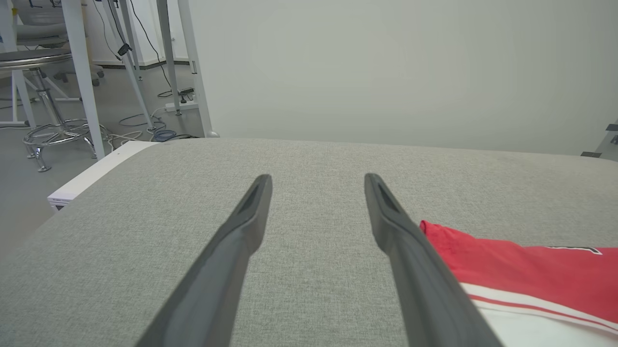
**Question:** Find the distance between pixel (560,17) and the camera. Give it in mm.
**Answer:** Close to 495 mm.

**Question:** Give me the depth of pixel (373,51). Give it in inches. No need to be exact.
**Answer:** About 23 in from the camera.

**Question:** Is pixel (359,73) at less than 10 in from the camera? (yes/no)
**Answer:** No

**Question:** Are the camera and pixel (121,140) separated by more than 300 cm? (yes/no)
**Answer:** No

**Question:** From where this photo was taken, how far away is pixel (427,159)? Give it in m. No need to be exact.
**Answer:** 0.41 m or so.

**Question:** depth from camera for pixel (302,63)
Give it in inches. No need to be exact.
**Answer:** 24 in or so.

